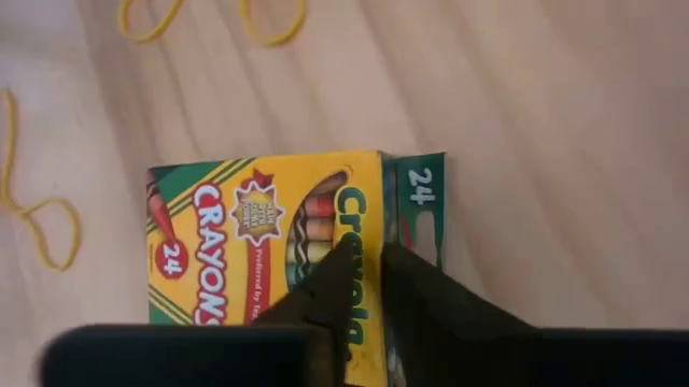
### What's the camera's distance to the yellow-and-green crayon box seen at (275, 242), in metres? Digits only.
0.116

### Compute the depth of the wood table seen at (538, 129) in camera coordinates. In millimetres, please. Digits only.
105

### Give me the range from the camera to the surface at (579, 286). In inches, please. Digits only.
4.0

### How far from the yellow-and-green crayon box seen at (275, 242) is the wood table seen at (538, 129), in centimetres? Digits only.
9.0

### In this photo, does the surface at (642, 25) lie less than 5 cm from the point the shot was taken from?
No.

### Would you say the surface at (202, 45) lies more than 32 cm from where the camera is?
No.

